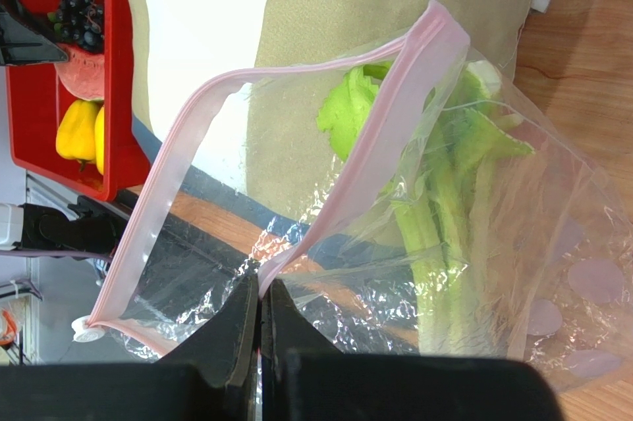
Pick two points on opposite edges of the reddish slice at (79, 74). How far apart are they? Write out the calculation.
Real span ≈ 6.7 cm
Edges: (79, 48), (79, 98)
Span in pixels = 98 - 48 = 50 px
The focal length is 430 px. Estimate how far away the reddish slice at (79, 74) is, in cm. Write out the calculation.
Depth = focal length · real span / span in pixels = 430 · 6.7 / 50 = 57.6 cm
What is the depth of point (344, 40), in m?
0.236
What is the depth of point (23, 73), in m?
0.672
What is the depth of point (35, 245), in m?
0.568
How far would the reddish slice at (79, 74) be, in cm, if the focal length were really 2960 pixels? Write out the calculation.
Depth = focal length · real span / span in pixels = 2960 · 6.7 / 50 = 396.6 cm
